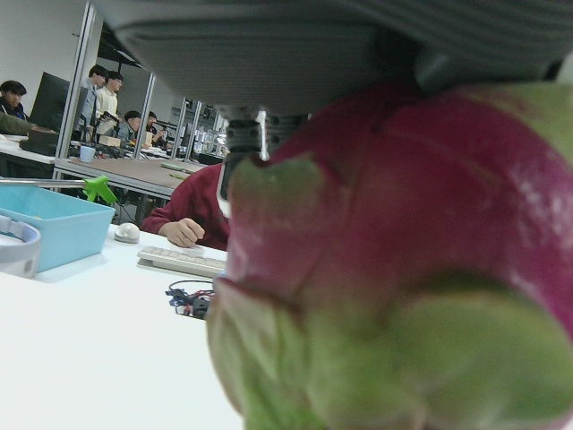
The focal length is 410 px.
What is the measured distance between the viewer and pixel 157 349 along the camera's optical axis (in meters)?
0.434

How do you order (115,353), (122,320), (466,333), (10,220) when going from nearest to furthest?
1. (466,333)
2. (115,353)
3. (122,320)
4. (10,220)

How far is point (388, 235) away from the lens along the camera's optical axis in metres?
0.074

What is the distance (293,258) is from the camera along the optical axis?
79mm

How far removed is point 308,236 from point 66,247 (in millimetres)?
836

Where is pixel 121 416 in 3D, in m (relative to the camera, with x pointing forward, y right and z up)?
(0.325, -0.131, -0.160)

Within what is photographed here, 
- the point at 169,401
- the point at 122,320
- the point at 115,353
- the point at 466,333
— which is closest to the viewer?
the point at 466,333

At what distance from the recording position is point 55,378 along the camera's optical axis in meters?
0.350

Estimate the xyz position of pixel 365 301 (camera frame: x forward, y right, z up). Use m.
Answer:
(0.074, 0.014, -0.016)

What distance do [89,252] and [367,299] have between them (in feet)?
3.038

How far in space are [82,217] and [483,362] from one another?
86.1 cm

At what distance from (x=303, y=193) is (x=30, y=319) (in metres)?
0.457

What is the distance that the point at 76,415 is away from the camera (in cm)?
31.4

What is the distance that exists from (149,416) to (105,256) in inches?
26.02

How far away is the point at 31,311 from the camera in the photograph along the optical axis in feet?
1.462

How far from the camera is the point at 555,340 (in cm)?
7.1

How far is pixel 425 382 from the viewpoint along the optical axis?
2.84 inches

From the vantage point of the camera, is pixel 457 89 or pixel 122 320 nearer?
pixel 457 89

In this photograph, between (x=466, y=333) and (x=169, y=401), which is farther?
(x=169, y=401)

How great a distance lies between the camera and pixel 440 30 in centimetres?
6.7

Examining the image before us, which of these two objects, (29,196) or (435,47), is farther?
(29,196)

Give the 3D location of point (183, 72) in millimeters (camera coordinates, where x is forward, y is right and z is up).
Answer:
(88, -22, 30)

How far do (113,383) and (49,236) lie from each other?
0.466 m
